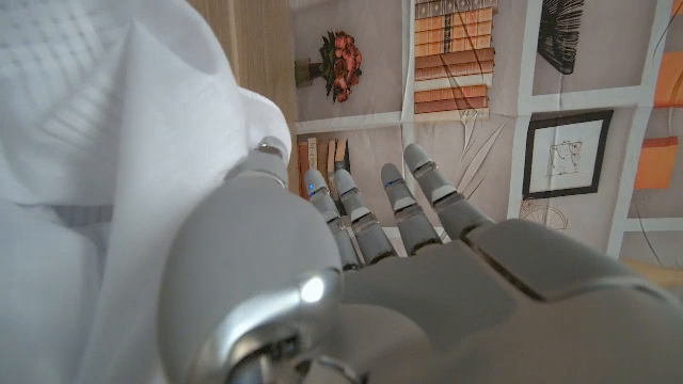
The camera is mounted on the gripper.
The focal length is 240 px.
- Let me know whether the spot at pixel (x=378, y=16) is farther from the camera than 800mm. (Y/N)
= N.
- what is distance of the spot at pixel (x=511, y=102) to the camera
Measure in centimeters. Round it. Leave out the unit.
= 33
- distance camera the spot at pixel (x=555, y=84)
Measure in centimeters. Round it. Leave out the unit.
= 32
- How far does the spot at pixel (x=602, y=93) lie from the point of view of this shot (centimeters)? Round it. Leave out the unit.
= 31
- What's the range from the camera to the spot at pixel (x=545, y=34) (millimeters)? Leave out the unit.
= 313
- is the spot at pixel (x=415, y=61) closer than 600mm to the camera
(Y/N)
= Y.
